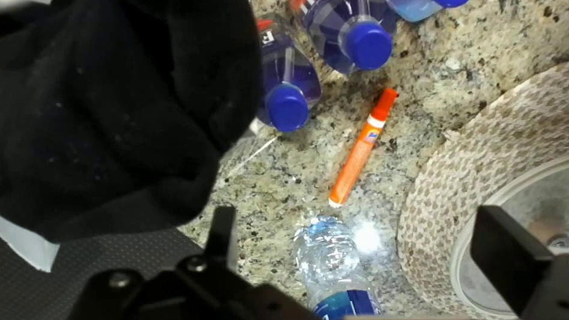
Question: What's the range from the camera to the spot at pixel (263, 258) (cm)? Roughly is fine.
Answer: Its depth is about 49 centimetres.

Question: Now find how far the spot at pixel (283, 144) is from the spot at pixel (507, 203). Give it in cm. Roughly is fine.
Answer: That's roughly 24 centimetres.

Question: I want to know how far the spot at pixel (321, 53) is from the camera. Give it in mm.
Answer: About 360 millimetres.

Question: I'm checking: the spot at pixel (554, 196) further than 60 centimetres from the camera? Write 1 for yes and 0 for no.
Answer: 0

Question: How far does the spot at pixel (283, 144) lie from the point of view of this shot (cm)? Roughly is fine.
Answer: 42 centimetres from the camera.

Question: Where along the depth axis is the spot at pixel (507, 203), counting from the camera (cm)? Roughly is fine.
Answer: It's about 46 centimetres away.

